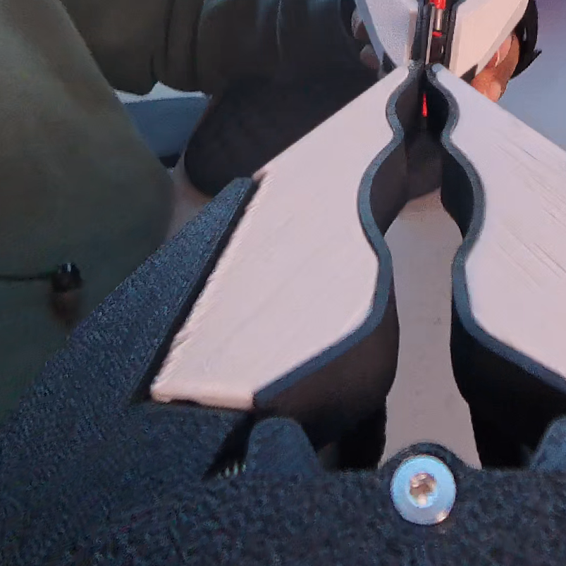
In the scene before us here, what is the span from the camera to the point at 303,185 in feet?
0.314

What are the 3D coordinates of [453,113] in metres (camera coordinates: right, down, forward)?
(0.033, -0.033, 0.105)

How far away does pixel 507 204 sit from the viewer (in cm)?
8.5

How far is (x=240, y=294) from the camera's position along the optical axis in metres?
0.082

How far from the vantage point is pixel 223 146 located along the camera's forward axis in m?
0.372

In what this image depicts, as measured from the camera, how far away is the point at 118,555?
0.060m

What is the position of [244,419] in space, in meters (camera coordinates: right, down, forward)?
(-0.003, 0.014, 0.071)

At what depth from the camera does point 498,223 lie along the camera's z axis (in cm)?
8.3

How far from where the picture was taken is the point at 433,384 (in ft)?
0.843

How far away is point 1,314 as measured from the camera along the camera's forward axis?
28.0cm

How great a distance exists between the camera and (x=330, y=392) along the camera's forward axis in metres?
0.074

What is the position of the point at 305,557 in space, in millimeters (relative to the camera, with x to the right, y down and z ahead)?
(3, 22, 56)
